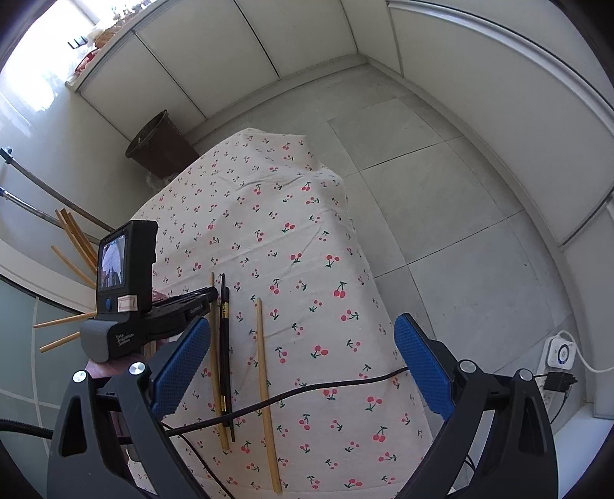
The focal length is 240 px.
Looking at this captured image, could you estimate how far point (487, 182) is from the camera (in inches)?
18.42

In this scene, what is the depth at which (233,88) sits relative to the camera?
2.872 ft

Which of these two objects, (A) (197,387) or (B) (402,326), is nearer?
(B) (402,326)

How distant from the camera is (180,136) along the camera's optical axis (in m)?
0.838

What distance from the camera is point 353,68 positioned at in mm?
893

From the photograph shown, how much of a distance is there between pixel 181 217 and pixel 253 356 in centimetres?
28.4

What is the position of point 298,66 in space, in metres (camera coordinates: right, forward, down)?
(-0.020, 0.851, -0.871)

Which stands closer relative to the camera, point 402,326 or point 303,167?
point 402,326

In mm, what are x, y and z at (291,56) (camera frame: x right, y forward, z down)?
(-51, 794, -892)

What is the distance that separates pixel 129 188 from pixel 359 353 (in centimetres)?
113.7

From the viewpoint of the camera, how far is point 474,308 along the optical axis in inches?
15.29

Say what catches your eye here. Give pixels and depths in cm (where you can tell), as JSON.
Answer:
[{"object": "white socket", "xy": [560, 353]}, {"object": "dark bin", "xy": [161, 146], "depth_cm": 76.4}, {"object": "black cable", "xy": [326, 386]}]

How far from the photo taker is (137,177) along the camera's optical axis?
0.907m

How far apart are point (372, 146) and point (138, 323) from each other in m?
0.718

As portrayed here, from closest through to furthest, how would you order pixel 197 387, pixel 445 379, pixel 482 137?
pixel 445 379, pixel 197 387, pixel 482 137

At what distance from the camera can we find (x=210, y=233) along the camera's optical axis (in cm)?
33.5

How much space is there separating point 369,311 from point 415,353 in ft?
0.469

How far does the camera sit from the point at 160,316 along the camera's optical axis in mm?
155
